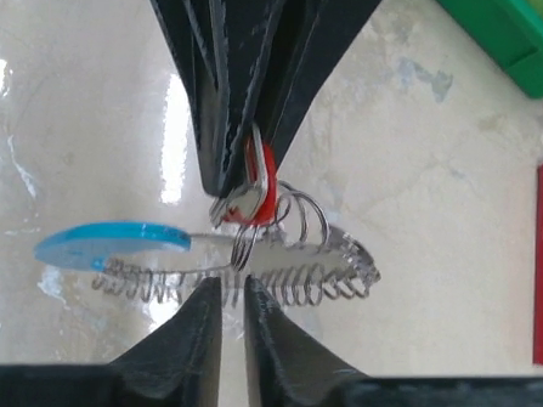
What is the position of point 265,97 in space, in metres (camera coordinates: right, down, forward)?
(-0.002, -0.026, 0.118)

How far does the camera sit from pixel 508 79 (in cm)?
48.1

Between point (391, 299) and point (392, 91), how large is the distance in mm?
180

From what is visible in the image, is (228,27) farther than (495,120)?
No

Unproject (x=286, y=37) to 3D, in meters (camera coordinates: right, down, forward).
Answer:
(0.003, -0.037, 0.109)

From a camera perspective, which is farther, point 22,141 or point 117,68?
point 117,68

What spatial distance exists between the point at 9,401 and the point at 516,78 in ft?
1.719

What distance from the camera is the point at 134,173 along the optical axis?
1.117ft

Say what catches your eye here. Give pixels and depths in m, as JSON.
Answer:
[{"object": "red key", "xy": [262, 190], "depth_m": 0.119}, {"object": "tray", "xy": [493, 26], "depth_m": 0.445}]

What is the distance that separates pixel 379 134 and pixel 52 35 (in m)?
0.269

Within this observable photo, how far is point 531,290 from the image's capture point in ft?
1.451

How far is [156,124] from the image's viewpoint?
0.353 metres

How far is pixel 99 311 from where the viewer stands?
1.029 feet

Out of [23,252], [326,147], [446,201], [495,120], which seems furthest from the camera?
[495,120]

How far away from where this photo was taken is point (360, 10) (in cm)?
10.5

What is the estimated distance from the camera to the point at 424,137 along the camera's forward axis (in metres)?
0.434

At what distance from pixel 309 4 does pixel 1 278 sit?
283 millimetres

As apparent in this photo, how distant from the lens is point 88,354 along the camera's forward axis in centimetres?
30.6
